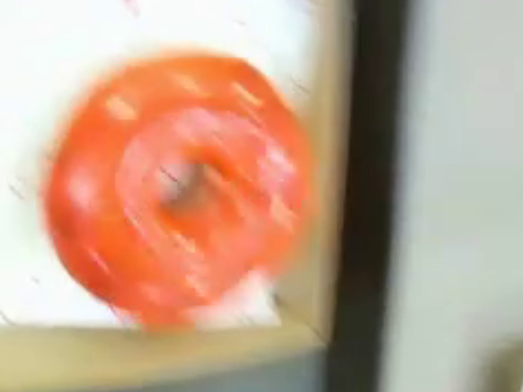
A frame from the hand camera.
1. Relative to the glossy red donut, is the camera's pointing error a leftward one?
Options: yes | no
no
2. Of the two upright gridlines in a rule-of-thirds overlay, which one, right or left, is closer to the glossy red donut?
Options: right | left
left
